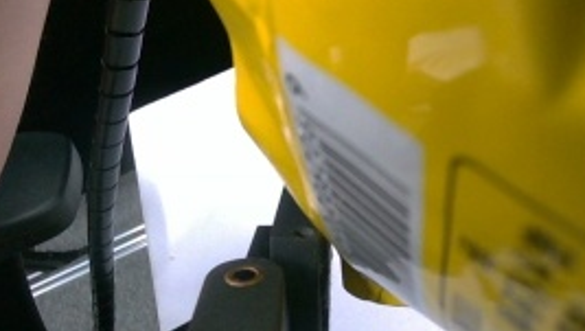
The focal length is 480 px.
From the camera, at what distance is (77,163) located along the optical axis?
28.3 centimetres

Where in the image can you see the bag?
(561,134)

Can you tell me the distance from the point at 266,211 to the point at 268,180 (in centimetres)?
2.5

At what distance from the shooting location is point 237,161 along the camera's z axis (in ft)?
1.059

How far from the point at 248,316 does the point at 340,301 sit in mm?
160

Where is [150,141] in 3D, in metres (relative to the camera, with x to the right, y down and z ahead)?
(-0.105, -0.018, 0.370)

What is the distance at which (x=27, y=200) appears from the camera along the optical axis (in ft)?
0.805

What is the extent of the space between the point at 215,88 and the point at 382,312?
24.2 cm

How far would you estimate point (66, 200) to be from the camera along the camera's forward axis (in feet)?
0.837

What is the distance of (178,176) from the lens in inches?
13.03

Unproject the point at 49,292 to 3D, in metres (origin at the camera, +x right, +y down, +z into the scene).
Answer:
(-0.592, 0.314, 1.225)

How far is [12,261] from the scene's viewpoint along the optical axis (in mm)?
279

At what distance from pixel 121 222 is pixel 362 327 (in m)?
1.219

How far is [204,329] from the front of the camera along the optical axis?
0.070 m

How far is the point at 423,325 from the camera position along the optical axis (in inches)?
7.96
